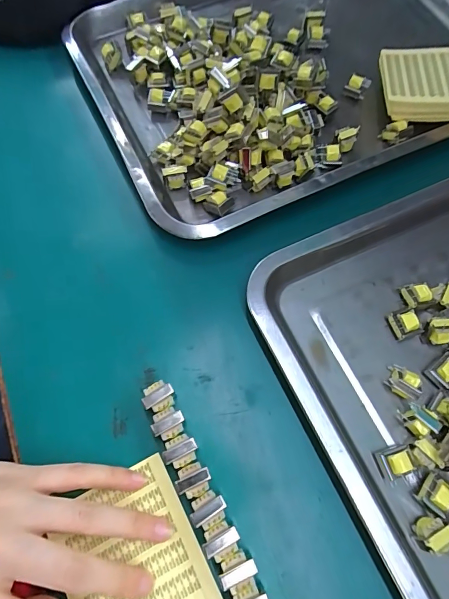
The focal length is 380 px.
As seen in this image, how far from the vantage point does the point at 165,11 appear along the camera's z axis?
38.2 centimetres

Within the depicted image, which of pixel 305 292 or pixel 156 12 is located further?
pixel 156 12

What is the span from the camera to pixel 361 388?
0.260 metres

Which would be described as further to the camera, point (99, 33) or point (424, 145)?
point (99, 33)

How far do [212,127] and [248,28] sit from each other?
0.390ft

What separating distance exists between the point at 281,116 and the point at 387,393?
0.759 ft

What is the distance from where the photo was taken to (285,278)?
0.281 metres

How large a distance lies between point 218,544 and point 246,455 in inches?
2.06

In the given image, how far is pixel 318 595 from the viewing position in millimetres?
215

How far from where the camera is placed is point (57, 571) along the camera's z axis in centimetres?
18.1

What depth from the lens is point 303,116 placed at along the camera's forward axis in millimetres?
315

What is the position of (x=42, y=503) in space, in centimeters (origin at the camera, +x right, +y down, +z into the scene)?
(-9.7, 10.8, 20.3)

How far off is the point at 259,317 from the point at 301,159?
0.466ft

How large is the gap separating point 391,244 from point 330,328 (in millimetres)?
87

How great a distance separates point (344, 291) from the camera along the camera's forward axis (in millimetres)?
285

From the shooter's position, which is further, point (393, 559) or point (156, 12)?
point (156, 12)

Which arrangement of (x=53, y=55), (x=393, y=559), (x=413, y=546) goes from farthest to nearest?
(x=53, y=55) → (x=413, y=546) → (x=393, y=559)

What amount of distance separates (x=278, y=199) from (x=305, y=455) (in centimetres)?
18.4

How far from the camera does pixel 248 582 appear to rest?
203 millimetres

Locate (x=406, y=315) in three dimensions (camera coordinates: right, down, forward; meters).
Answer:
(0.128, 0.011, 0.268)

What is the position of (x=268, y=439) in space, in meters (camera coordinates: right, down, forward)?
(0.028, 0.090, 0.247)

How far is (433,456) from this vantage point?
0.229 metres

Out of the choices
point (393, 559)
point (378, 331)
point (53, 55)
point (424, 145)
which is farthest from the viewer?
point (53, 55)
